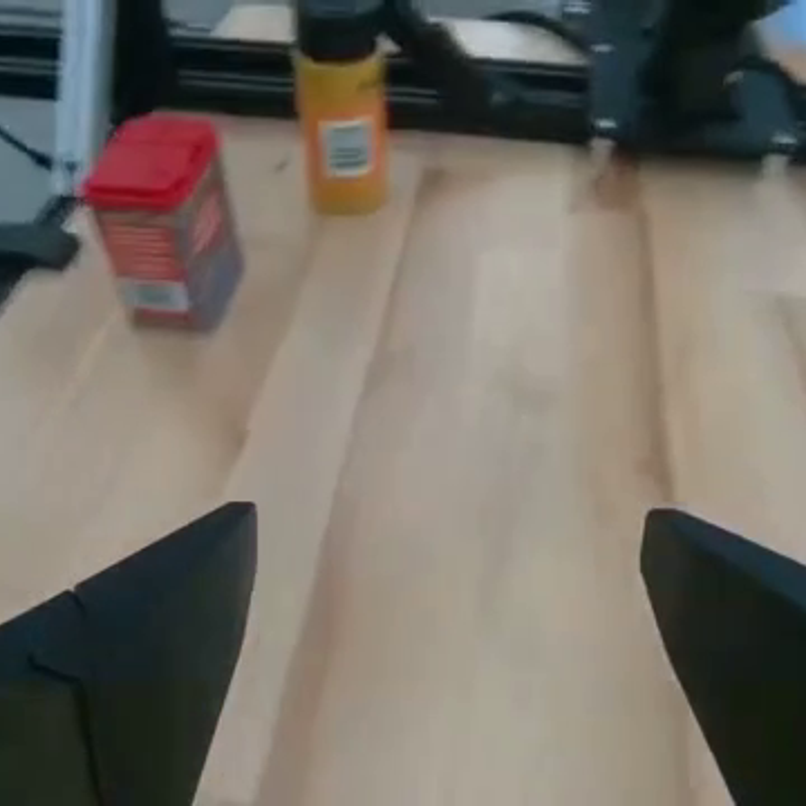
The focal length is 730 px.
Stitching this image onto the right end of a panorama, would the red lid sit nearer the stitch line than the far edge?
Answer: Yes
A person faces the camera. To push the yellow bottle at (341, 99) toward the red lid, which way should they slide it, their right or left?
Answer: Right
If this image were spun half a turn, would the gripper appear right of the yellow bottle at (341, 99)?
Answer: No
